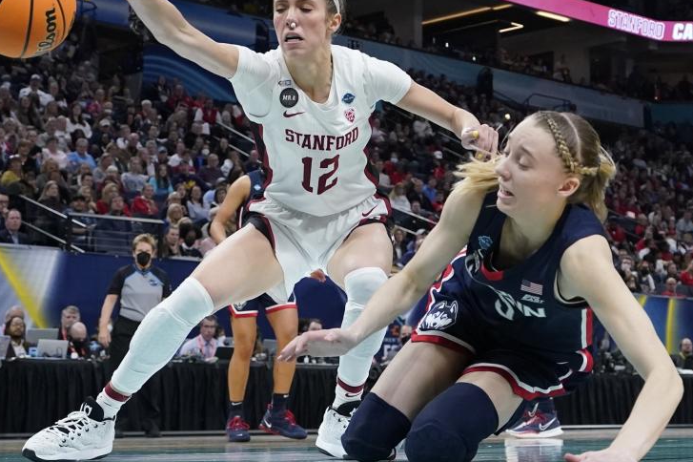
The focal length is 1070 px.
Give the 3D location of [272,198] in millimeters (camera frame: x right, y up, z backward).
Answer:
(-328, 145, -4703)

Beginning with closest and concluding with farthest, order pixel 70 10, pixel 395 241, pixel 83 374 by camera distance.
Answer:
pixel 70 10 < pixel 83 374 < pixel 395 241

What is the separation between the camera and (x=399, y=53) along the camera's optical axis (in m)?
25.2

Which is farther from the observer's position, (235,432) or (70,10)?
(235,432)

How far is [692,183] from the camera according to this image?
27.0 meters

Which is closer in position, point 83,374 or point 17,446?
point 17,446

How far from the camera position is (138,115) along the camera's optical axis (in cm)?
1615

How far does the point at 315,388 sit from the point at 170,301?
6245 millimetres

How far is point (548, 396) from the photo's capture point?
156 inches

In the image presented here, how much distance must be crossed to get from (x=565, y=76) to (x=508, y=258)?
27.1 metres

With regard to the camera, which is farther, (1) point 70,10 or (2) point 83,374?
(2) point 83,374

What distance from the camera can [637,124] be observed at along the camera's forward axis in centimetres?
3107

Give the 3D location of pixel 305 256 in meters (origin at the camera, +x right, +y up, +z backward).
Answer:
(-0.18, -0.11, -4.70)

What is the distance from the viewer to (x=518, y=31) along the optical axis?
31.8 meters

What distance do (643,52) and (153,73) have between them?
62.2ft

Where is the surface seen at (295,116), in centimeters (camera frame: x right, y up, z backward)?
(-22, 49, -455)

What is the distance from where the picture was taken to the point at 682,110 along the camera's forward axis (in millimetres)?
31928

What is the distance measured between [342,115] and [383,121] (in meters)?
17.6

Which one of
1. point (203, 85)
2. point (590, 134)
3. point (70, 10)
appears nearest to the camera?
point (590, 134)

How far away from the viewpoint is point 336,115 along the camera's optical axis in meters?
4.61

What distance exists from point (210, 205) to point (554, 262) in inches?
401

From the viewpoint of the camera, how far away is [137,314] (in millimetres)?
8396

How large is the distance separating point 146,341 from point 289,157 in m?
1.00
